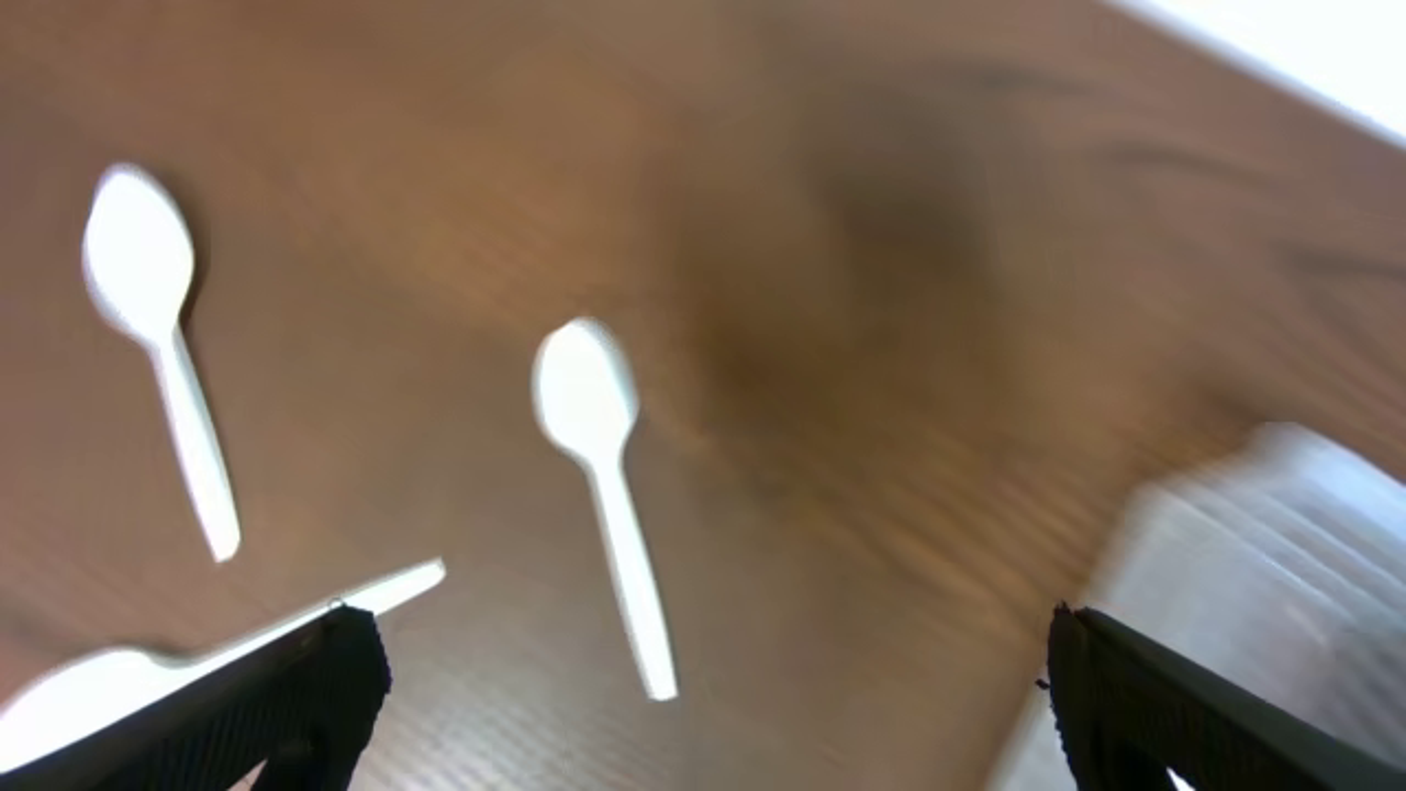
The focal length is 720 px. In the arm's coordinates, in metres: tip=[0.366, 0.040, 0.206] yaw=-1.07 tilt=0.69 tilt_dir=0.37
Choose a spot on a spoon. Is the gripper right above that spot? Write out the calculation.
Spoon: pixel (583, 387)
Going straight down, the gripper lands at: (649, 591)
Error right in the picture ≈ -0.032 m
Error up in the picture ≈ 0.087 m
Picture right, in the arm's axes = (cos(yaw), sin(yaw)) = (cos(-1.07), sin(-1.07)) = (0.480, -0.877)
Picture up, in the arm's axes = (-sin(yaw), cos(yaw)) = (0.877, 0.480)
Move = error right · picture right + error up · picture up = -0.032 · (0.480, -0.877) + 0.087 · (0.877, 0.480) = (0.061, 0.070) m
New position = tip + move = (0.366, 0.040) + (0.061, 0.070) = (0.427, 0.110) m
Length of the move = √(0.061² + 0.070²) = 0.093 m
Lined up (within 0.02 m)? 0.093 ≥ 0.02, so no
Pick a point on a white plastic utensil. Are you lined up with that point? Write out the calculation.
White plastic utensil: pixel (119, 680)
Going straight down, the gripper lands at: (649, 591)
Error right in the picture ≈ -0.208 m
Error up in the picture ≈ -0.036 m
Picture right, in the arm's axes = (cos(yaw), sin(yaw)) = (cos(-1.07), sin(-1.07)) = (0.480, -0.877)
Picture up, in the arm's axes = (-sin(yaw), cos(yaw)) = (0.877, 0.480)
Move = error right · picture right + error up · picture up = -0.208 · (0.480, -0.877) + (-0.036) · (0.877, 0.480) = (-0.131, 0.165) m
New position = tip + move = (0.366, 0.040) + (-0.131, 0.165) = (0.235, 0.205) m
Length of the move = √((-0.131)² + 0.165²) = 0.211 m
Lined up (within 0.02 m)? 0.211 ≥ 0.02, so no
